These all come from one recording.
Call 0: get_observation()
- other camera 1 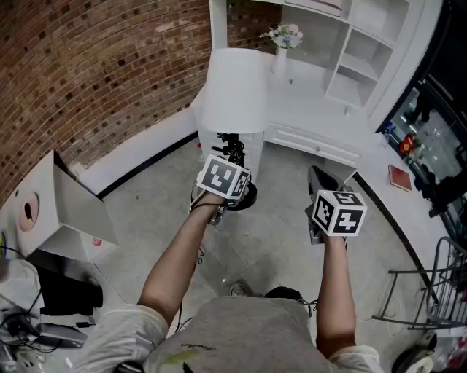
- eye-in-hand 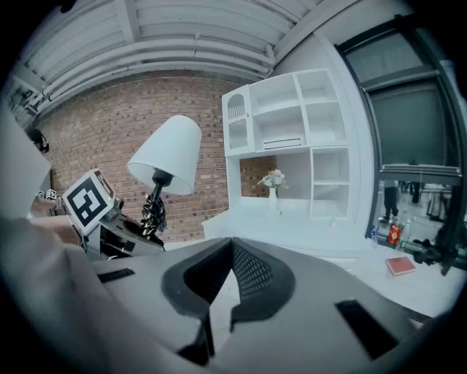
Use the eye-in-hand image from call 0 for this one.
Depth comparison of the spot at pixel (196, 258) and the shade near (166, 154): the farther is the shade near (166, 154).
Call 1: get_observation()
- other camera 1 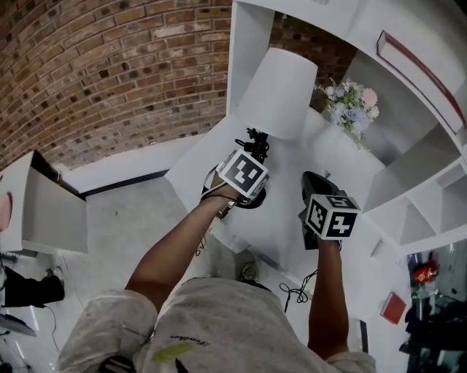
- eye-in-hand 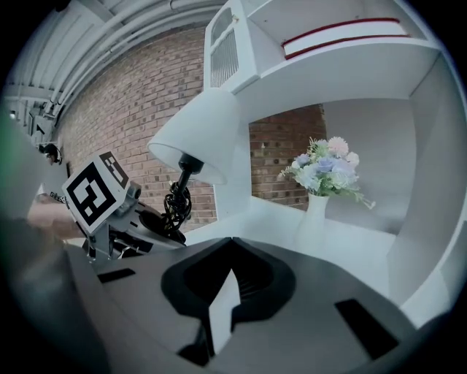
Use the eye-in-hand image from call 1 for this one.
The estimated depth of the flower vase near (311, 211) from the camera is 0.267 m.
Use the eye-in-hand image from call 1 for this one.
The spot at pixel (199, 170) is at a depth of 0.192 m.
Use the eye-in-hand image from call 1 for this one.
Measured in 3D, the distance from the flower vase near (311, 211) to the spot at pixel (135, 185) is 0.397 m.
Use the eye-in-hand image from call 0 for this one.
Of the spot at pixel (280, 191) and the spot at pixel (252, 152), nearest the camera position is the spot at pixel (252, 152).
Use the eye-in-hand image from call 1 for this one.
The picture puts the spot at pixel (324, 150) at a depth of 0.227 m.
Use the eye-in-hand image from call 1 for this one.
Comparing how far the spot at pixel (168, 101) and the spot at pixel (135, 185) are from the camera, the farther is the spot at pixel (168, 101).
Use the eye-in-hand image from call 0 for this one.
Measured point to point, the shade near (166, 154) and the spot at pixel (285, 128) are 1.044 m apart.
